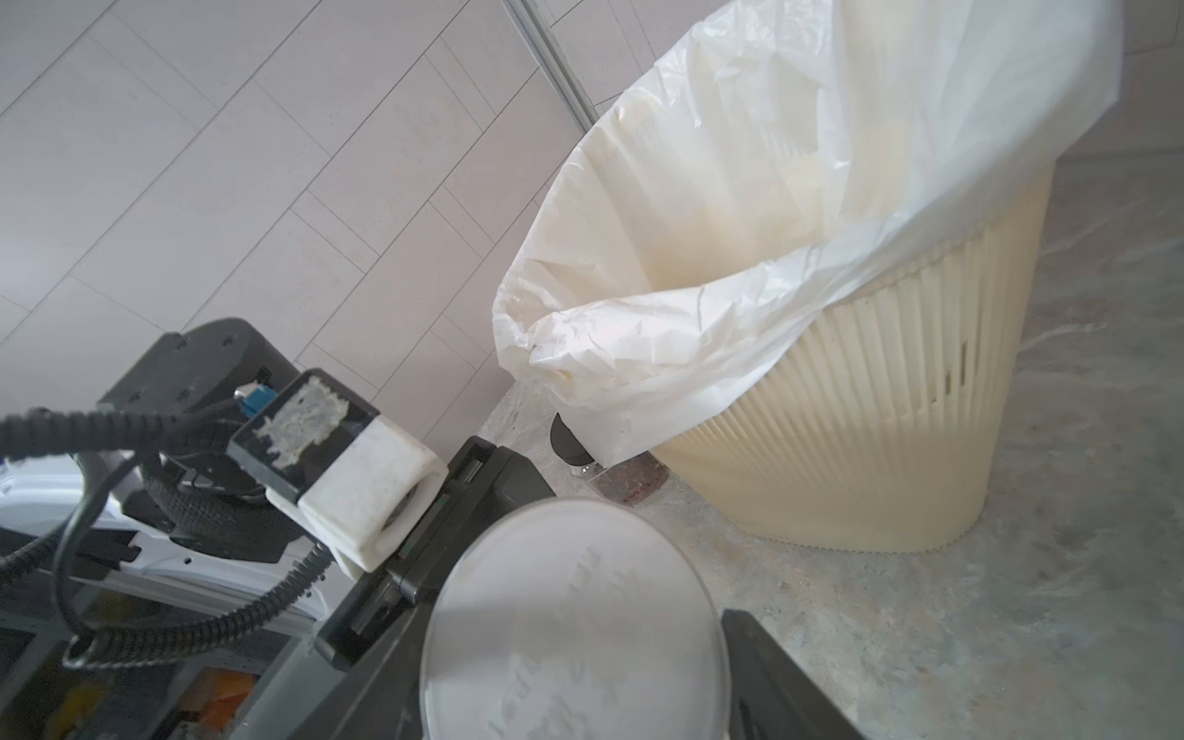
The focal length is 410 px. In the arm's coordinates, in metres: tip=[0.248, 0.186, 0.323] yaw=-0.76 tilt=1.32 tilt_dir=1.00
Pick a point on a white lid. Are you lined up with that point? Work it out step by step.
White lid: pixel (573, 643)
Going straight down, the gripper lands at: (576, 629)
Error right in the image: about 0.006 m
Error up in the image: about -0.007 m
Image right, in the arm's axes = (cos(yaw), sin(yaw)) = (cos(-0.76), sin(-0.76)) = (0.725, -0.689)
Image up, in the arm's axes = (-sin(yaw), cos(yaw)) = (0.689, 0.725)
Move = error right * image right + error up * image up = 0.006 * (0.725, -0.689) + (-0.007) * (0.689, 0.725) = (0.000, -0.009) m
New position = tip + move = (0.248, 0.186) + (0.000, -0.009) = (0.248, 0.177) m
Distance to move = sqrt(0.000^2 + (-0.009)^2) = 0.009 m
Lined up (within 0.02 m)? 0.009 < 0.02, so yes
